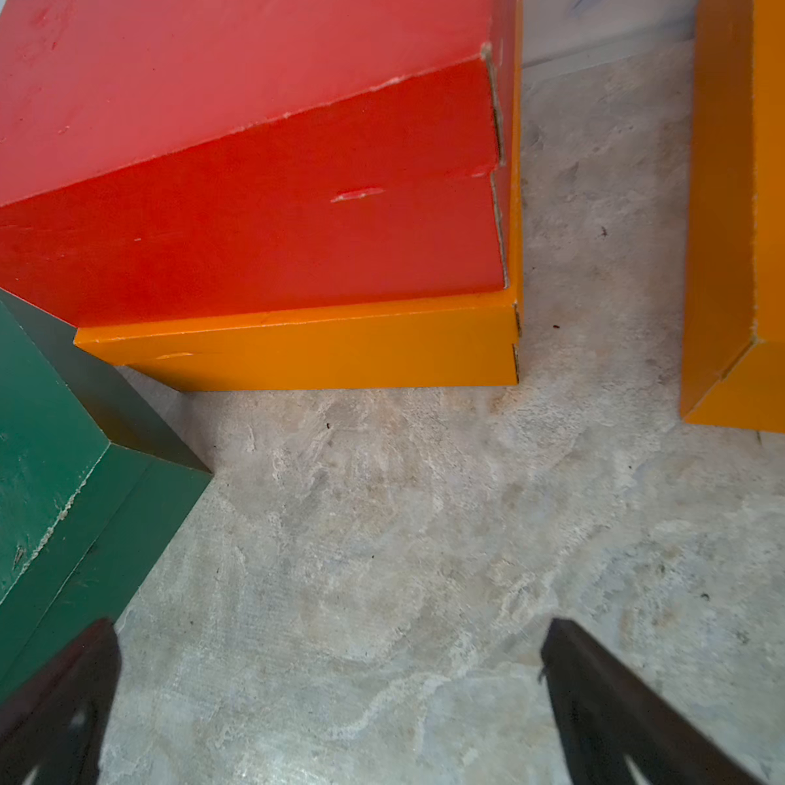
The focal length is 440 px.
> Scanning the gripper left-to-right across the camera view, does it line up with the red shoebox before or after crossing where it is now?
before
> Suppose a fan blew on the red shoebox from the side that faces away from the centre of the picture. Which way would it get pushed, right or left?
right
